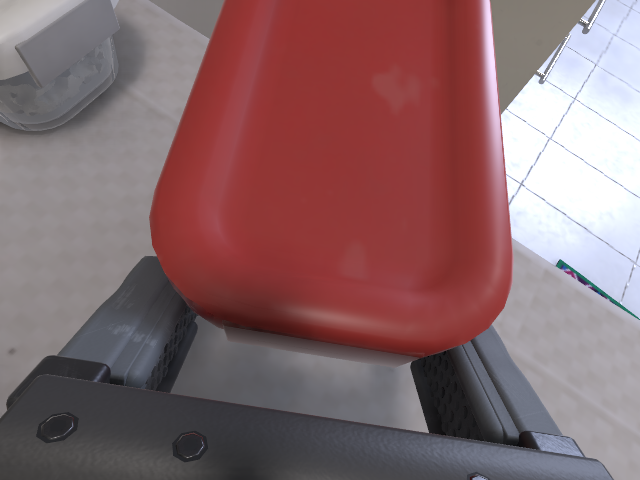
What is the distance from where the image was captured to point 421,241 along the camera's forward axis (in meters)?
0.11

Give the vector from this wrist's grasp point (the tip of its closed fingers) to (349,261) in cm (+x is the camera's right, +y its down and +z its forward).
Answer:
(1.0, -0.9, -4.9)

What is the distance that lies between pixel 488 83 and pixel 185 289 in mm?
117

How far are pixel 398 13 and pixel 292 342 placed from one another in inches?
4.96

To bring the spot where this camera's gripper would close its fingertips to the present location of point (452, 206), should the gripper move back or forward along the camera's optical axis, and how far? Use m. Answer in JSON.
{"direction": "back", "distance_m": 0.037}

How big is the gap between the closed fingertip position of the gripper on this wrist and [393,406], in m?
0.08

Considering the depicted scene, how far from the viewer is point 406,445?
63 mm

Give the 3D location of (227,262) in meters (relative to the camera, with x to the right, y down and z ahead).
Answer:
(-0.022, 0.005, 0.094)

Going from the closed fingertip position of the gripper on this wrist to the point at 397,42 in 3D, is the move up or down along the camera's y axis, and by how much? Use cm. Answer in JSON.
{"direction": "up", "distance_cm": 8.5}

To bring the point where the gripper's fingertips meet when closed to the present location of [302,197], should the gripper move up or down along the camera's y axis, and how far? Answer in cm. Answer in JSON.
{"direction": "up", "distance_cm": 2.6}

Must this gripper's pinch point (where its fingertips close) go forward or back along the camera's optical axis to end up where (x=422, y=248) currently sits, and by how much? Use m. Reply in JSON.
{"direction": "back", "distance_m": 0.044}

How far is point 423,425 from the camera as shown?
183mm

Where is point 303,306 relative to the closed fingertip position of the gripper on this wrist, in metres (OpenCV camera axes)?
(-0.002, 0.001, -0.060)

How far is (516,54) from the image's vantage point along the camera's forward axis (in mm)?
662

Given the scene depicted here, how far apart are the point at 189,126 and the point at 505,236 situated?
0.09m

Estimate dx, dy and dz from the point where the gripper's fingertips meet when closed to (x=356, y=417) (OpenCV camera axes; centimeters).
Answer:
(1.9, 6.6, 2.7)

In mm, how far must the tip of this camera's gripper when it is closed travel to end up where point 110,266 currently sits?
105

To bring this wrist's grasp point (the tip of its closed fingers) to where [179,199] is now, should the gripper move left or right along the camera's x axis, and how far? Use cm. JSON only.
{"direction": "left", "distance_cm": 3.3}

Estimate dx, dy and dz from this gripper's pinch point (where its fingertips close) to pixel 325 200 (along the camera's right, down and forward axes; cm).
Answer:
(0.4, -2.6, -4.3)

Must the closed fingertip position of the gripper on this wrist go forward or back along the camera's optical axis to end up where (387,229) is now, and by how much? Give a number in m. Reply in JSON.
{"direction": "back", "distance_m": 0.044}
